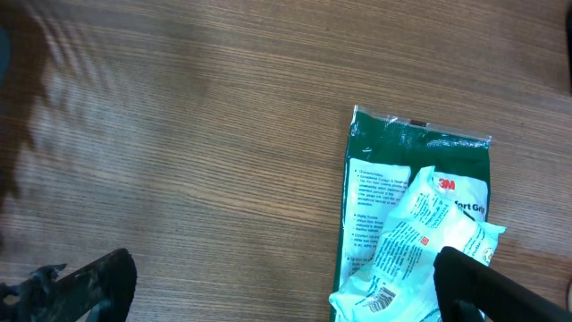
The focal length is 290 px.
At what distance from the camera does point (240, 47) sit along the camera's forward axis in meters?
0.251

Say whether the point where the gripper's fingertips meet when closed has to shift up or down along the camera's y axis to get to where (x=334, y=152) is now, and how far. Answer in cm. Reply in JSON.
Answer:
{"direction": "up", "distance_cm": 4.2}

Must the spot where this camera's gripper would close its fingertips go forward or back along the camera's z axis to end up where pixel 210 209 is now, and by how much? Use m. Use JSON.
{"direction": "forward", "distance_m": 0.131}

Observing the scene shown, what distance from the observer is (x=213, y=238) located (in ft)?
0.733

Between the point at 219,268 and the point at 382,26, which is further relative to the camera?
the point at 382,26

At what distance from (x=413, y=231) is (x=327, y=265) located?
72 millimetres

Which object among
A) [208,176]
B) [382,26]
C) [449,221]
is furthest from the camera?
[382,26]

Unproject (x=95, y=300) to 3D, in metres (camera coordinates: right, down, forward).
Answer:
(-0.051, 0.037, 0.077)

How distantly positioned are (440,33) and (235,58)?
0.200 meters

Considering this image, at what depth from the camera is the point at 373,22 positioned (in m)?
0.273

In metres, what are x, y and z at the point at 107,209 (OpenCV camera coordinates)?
(-0.135, 0.036, 0.216)

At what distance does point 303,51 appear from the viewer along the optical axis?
258 millimetres

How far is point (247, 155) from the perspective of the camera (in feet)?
0.777

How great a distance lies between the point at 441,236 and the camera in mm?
202

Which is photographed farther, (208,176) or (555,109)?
(555,109)

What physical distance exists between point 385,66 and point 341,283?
0.194 metres

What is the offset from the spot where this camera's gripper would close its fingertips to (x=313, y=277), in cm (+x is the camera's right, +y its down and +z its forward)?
(2.2, 5.8, 13.4)

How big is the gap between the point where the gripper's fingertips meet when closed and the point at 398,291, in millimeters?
126

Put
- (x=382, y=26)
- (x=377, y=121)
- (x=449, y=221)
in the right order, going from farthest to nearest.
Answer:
(x=382, y=26) > (x=377, y=121) > (x=449, y=221)

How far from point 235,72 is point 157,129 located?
0.079 m

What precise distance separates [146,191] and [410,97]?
240 millimetres

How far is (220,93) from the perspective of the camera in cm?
24.2

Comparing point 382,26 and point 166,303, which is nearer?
point 166,303

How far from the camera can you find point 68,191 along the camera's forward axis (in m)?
0.215

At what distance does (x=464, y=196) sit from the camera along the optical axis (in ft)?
0.798

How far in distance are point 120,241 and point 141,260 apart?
0.022 metres

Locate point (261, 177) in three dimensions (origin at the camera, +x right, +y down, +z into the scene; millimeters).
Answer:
(-21, 13, 236)
